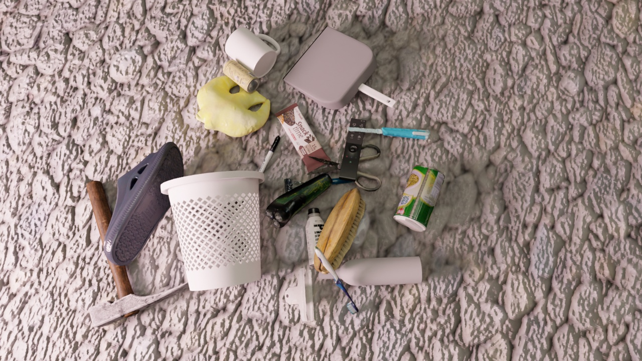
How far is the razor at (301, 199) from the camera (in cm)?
93.4
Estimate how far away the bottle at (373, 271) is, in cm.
89.8
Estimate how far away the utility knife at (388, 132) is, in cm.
98.3
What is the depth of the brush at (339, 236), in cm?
90.5
